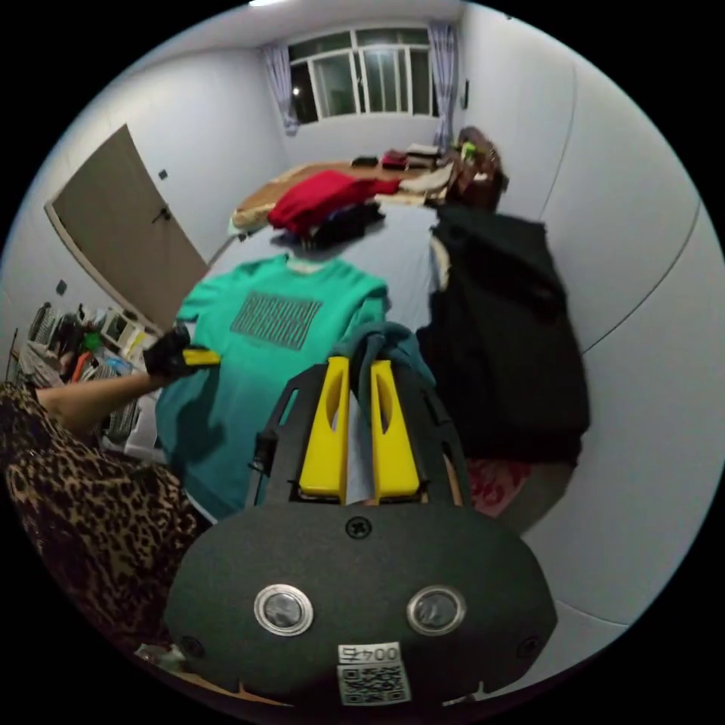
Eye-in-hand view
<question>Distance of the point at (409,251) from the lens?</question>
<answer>0.617 m.</answer>
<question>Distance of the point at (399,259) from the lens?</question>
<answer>0.604 m.</answer>
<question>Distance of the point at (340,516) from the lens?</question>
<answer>0.047 m.</answer>
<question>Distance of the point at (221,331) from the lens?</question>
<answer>0.545 m.</answer>
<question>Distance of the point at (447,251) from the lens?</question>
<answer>0.430 m.</answer>
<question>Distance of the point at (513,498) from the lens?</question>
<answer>0.382 m.</answer>
